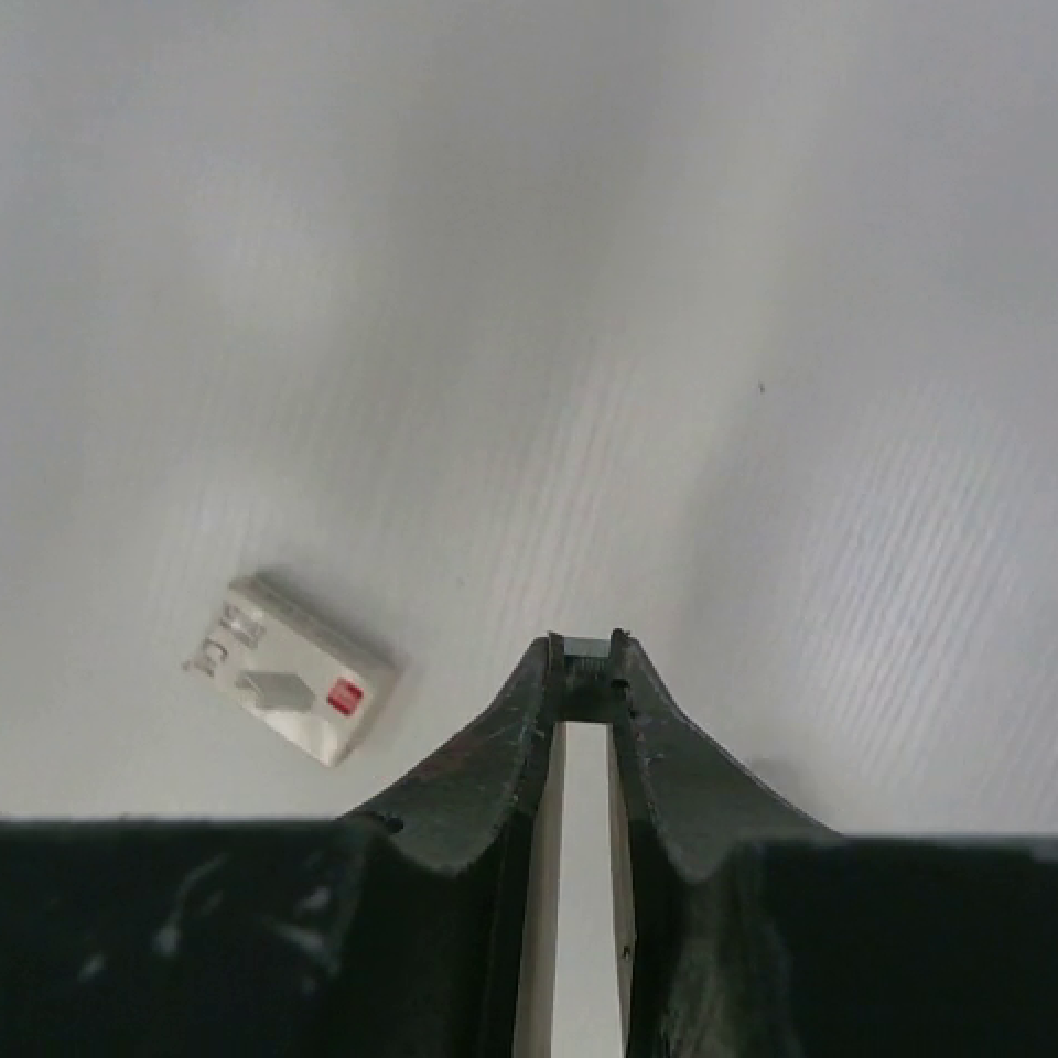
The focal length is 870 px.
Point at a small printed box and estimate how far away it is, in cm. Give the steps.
Position in the image: (305, 677)
Edges: (216, 622), (366, 719)
Span in the image = √((366 - 216)² + (719 - 622)²) = 179 px
Physical span ≈ 5.1 cm
Depth = focal length × physical span / span in the image = 870 × 5.1 / 179 = 24.8 cm
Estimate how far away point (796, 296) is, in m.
0.223
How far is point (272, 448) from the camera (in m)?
0.250
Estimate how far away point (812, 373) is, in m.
0.226
